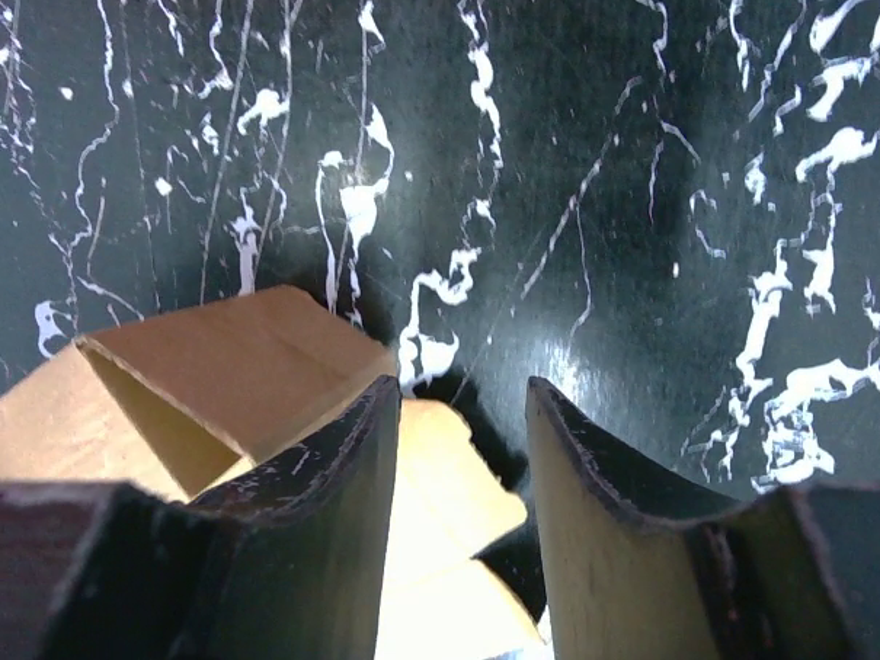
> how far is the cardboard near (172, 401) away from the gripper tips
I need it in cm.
7.3 cm
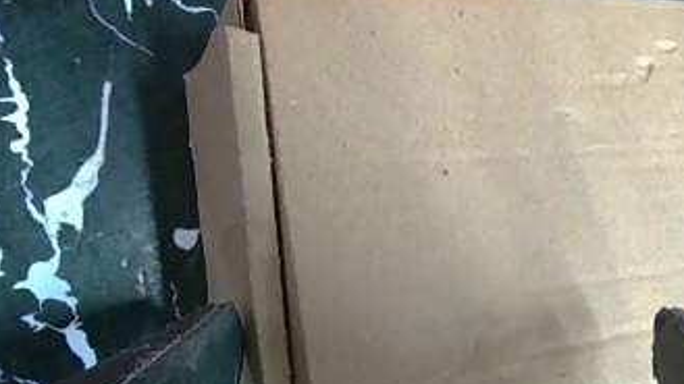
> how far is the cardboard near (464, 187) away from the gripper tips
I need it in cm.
2.7 cm
